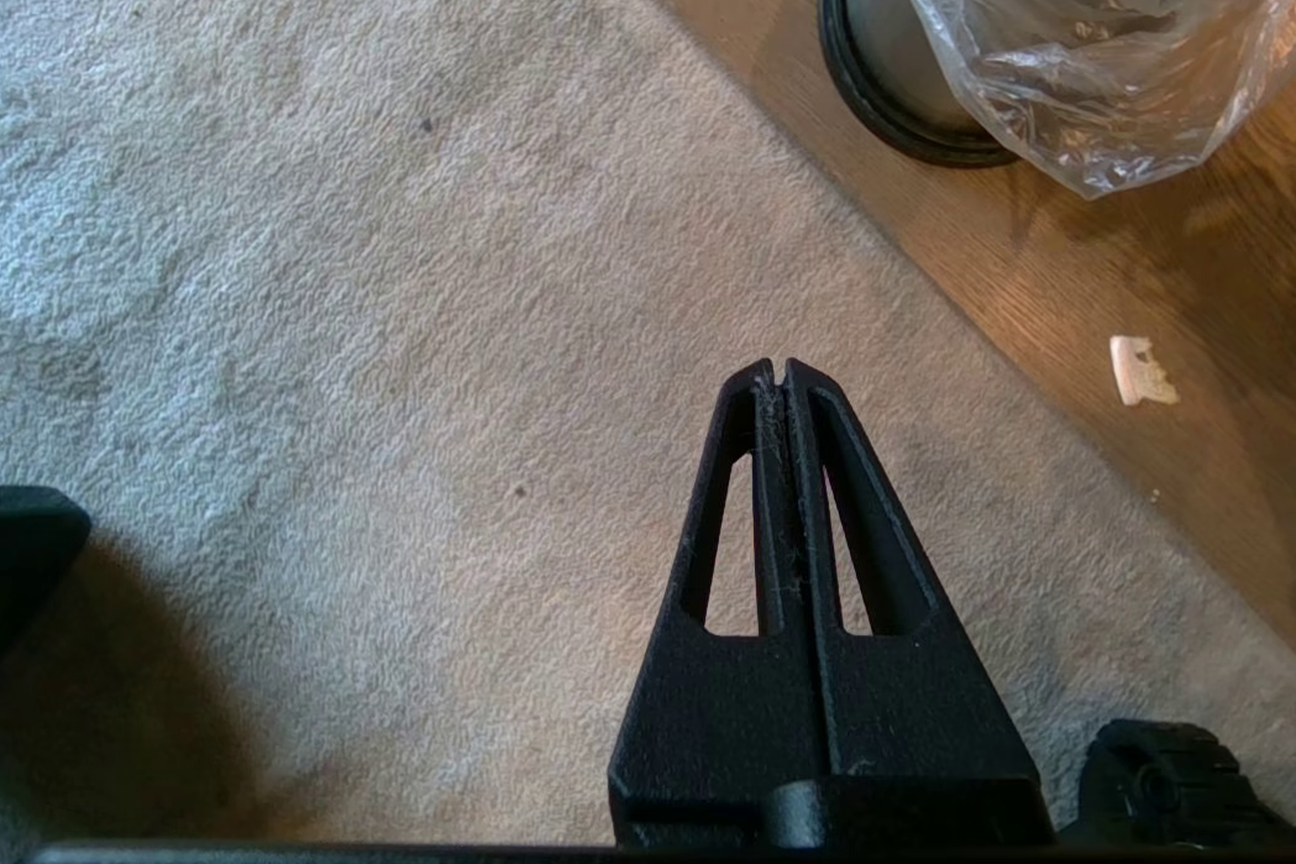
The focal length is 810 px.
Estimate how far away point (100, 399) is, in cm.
60.6
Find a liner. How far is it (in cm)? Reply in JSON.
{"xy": [1105, 61], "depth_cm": 36.2}
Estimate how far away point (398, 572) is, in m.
0.617
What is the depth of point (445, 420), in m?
0.610
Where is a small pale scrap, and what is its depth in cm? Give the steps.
Position in the image: (1142, 370)
Opposite edges: (1133, 336), (1150, 401)
Size in the image = √((1150 - 1133)² + (401 - 336)²) = 67 px
Real size ≈ 5.2 cm
Distance from the camera = focal length · real size / size in the image = 810 · 5.2 / 67 = 62.9 cm
